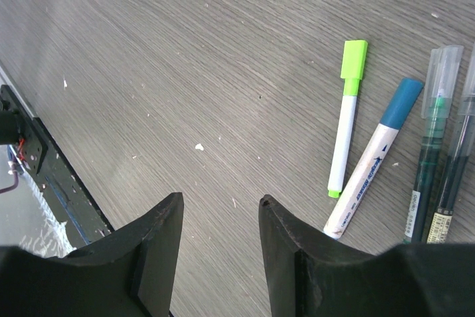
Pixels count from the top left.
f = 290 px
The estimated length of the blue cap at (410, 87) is 3.1 centimetres.
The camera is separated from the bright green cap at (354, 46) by 18.5 centimetres.
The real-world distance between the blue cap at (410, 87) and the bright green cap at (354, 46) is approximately 4.2 centimetres.
